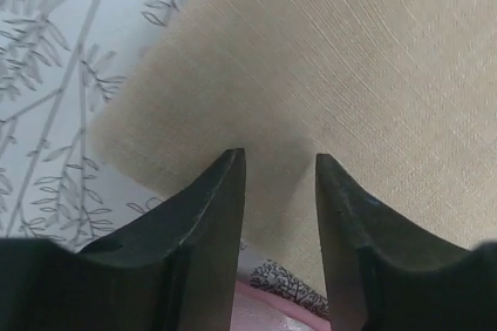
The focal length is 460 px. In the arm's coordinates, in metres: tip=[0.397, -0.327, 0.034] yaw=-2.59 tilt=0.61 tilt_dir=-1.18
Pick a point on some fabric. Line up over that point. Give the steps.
Fabric: pixel (438, 17)
Going straight down, the gripper lands at: (275, 149)
Error right in the image ≈ 0.055 m
Error up in the image ≈ 0.045 m
Image right, in the arm's axes = (cos(yaw), sin(yaw)) = (cos(-2.59), sin(-2.59)) = (-0.852, -0.524)
Image up, in the arm's axes = (-sin(yaw), cos(yaw)) = (0.524, -0.852)
Move = error right · image right + error up · image up = 0.055 · (-0.852, -0.524) + 0.045 · (0.524, -0.852) = (-0.023, -0.067) m
New position = tip + move = (0.397, -0.327) + (-0.023, -0.067) = (0.374, -0.394) m
Distance to move = √((-0.023)² + (-0.067)²) = 0.071 m
Lined up already (within 0.02 m)? 0.071 ≥ 0.02, so no
